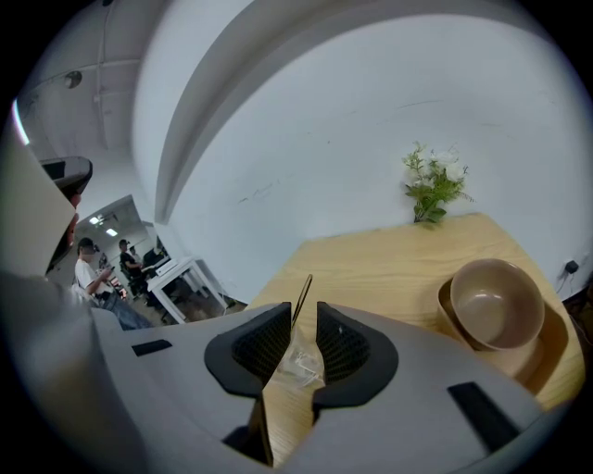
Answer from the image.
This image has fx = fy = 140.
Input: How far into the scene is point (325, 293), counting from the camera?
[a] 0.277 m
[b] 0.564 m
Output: [a]
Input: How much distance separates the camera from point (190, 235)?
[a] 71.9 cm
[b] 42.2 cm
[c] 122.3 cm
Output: [c]
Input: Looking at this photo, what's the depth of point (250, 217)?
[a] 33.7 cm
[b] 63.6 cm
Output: [b]
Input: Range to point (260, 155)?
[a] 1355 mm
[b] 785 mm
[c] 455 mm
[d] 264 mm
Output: [c]
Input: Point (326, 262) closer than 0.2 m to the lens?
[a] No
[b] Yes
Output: [a]
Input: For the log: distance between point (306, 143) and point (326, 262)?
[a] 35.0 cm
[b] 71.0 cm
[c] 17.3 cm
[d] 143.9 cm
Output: [a]
